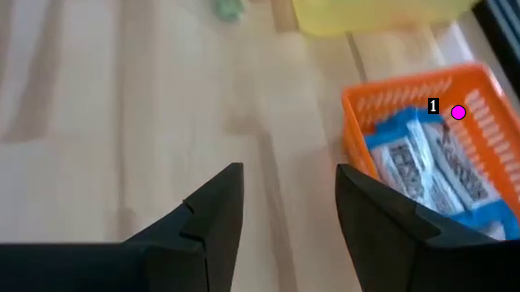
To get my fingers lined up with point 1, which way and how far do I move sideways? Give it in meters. right: 0.138 meters
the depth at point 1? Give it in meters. around 0.239 meters
